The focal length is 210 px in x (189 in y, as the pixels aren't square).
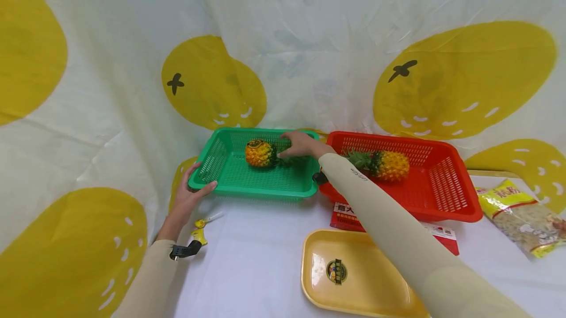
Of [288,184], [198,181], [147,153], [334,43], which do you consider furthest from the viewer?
[288,184]

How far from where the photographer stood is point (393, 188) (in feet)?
2.047

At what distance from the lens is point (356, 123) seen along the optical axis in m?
0.618

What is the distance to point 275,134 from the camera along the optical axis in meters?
0.687

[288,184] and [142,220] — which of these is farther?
[288,184]

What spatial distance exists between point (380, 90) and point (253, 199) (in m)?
0.474

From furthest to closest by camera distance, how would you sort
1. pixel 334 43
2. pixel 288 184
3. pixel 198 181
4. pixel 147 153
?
pixel 288 184
pixel 198 181
pixel 147 153
pixel 334 43

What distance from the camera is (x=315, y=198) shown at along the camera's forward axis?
23.61 inches

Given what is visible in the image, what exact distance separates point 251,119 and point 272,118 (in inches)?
2.63

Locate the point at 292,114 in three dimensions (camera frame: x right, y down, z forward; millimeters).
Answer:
(43, -148, 625)

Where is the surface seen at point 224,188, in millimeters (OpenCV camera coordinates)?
(-168, 105, 644)

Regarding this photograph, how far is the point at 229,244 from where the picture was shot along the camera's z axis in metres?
0.530

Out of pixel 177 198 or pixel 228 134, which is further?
pixel 228 134

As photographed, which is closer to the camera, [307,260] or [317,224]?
[307,260]

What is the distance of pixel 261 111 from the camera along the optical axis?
2.080 feet

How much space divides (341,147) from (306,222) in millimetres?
295

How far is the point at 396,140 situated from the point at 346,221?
0.310 meters

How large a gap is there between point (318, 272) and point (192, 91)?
24.48 inches

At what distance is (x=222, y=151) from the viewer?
69.9 centimetres

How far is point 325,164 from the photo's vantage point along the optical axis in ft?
1.399

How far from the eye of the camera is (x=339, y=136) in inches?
25.66

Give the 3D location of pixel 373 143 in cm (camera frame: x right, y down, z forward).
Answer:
(28.7, -5.0, 62.1)

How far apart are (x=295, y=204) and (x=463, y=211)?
386mm
